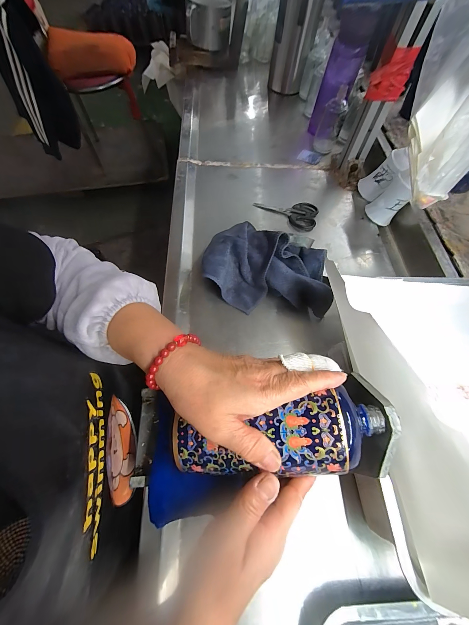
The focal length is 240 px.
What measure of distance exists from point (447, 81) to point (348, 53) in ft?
1.314

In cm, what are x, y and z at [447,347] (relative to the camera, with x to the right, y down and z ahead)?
(29.7, 4.9, 34.1)

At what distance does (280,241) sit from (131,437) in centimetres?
36.3

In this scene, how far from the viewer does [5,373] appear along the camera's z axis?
0.172 metres

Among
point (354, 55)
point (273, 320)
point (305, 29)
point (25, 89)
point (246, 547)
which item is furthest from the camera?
point (25, 89)

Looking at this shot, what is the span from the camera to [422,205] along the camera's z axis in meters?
0.320

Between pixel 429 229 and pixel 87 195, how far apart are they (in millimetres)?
1703

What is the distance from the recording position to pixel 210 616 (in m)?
0.157

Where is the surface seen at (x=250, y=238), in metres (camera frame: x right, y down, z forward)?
(0.028, -0.129, 0.424)

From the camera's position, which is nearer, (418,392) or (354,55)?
(418,392)

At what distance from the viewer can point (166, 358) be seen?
8.17 inches

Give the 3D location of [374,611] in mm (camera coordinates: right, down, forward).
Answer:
(137, 292, 238)

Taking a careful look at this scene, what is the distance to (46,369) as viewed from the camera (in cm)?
20.1

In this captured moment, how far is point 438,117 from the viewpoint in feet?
0.905

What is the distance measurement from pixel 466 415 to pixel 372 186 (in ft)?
1.501

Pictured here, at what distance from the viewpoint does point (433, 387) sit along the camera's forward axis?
31.6 centimetres

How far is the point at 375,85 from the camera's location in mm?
433

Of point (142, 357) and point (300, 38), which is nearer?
point (142, 357)

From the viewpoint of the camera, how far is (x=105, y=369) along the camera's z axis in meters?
0.296

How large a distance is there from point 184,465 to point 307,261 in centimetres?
34.5

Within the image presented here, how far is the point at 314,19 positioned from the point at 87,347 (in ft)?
2.917

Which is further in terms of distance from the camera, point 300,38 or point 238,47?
point 238,47

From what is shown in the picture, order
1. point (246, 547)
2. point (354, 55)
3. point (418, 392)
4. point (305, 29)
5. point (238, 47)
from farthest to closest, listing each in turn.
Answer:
point (238, 47) > point (305, 29) > point (354, 55) > point (418, 392) > point (246, 547)
